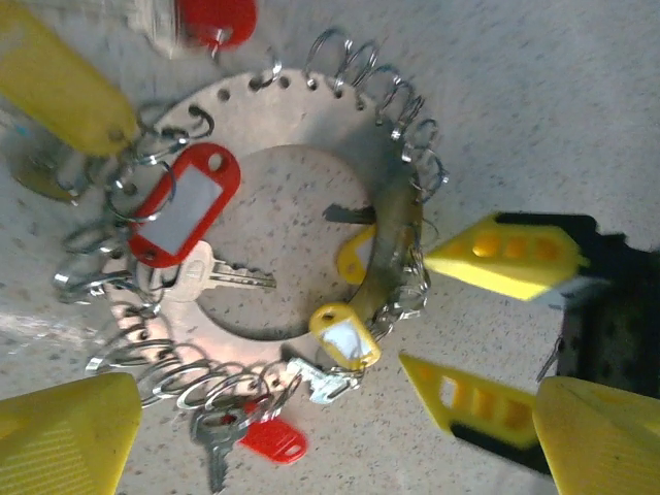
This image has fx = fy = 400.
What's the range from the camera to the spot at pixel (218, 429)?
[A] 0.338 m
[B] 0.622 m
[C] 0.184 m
[C]
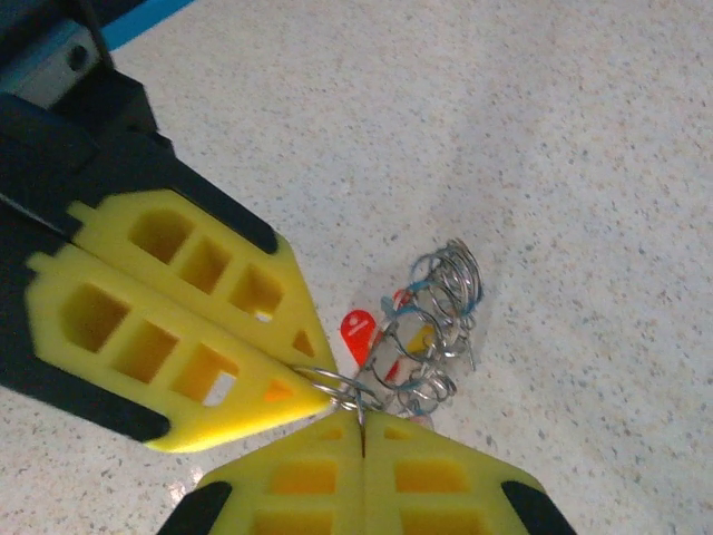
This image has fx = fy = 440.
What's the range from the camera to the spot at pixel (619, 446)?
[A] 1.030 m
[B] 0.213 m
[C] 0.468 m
[B]
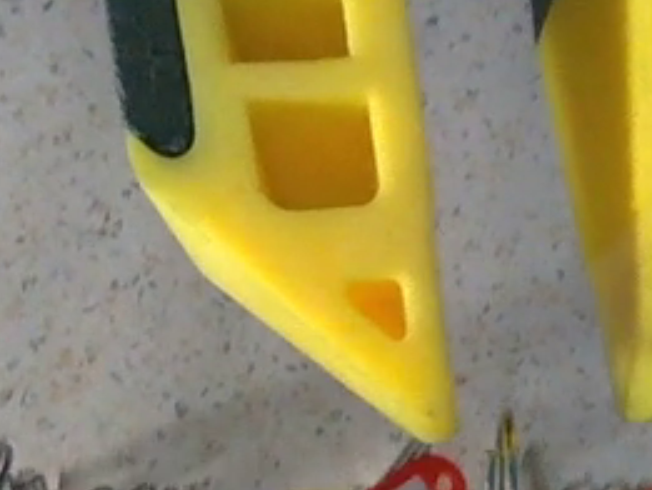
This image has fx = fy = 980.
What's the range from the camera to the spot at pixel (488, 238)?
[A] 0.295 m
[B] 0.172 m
[A]
